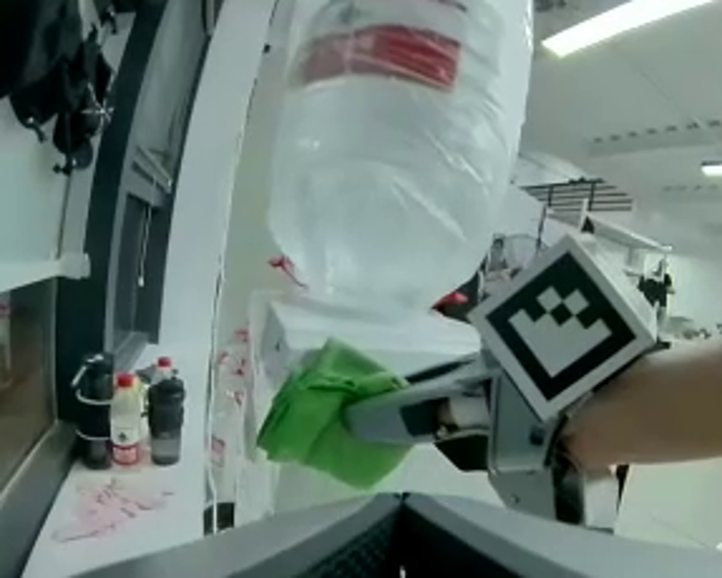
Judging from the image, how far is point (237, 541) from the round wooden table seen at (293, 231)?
No round wooden table in view, so I can't say.
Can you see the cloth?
yes
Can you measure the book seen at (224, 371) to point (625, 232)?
I can't find the book in this picture.
